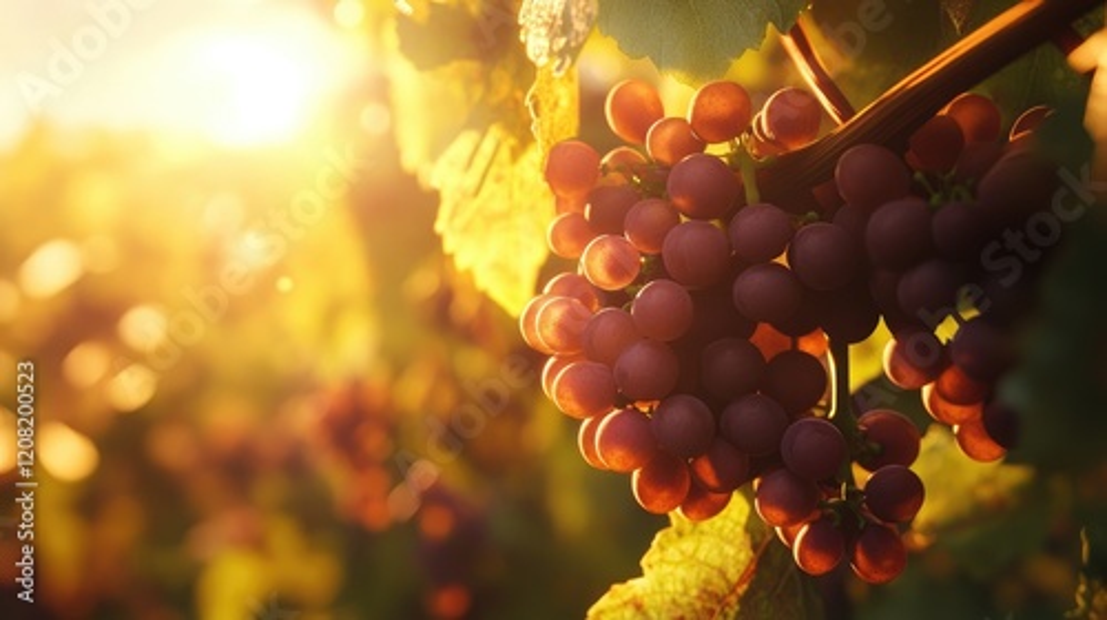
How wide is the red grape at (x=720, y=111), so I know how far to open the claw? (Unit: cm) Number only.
1.5
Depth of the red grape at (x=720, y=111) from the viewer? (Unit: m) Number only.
0.455
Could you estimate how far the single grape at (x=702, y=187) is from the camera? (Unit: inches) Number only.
17.2
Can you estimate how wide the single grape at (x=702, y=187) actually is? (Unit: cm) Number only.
1.7
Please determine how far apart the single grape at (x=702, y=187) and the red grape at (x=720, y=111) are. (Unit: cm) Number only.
2.6
